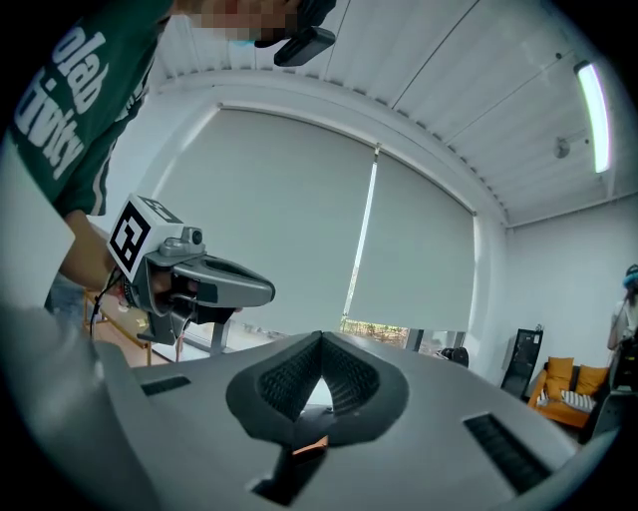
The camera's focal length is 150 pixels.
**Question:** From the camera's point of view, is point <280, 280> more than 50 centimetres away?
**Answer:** Yep

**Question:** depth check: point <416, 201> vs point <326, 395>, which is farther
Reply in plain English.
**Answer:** Ranking point <416, 201> and point <326, 395> by depth, the farther comes out as point <416, 201>.

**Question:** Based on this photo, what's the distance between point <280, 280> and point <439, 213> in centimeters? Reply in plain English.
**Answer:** Point <280, 280> and point <439, 213> are 190.1 centimetres apart.

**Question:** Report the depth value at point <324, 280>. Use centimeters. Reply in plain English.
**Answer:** Relative to the camera, point <324, 280> sits at a depth of 109.7 centimetres.

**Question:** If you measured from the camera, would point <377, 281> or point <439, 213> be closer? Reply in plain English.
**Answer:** Of point <439, 213> and point <377, 281>, the one nearer the lens is point <377, 281>.

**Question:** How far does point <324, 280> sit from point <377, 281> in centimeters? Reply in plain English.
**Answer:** The distance of point <377, 281> from point <324, 280> is about 45.2 centimetres.

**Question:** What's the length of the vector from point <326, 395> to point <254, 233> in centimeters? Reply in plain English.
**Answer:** Point <326, 395> and point <254, 233> are 128.6 centimetres apart.

